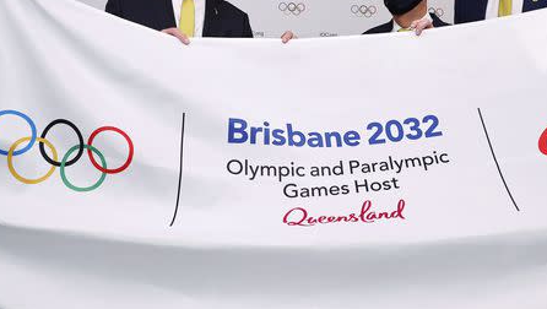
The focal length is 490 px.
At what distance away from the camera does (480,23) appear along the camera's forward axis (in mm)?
1466

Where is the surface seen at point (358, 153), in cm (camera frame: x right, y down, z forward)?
(24, 0, 136)

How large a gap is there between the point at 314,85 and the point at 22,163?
81 cm

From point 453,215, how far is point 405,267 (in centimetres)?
19

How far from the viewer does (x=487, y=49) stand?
4.71ft

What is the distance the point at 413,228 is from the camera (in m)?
1.28

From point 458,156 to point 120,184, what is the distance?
0.91m

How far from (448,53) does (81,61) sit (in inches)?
41.5

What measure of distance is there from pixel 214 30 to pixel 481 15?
1.31m

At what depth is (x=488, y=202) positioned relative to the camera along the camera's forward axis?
1.31m

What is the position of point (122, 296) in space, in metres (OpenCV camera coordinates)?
(-0.37, 0.35, 1.24)

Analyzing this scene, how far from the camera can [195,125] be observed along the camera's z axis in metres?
1.37

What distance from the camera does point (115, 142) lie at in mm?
1331

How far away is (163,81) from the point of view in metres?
1.38

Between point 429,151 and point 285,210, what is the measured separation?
1.41 ft

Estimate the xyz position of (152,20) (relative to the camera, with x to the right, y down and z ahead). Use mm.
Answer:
(-455, -507, 1845)

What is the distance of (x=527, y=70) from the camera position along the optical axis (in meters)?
1.41

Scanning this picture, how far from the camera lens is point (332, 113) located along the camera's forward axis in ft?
4.58
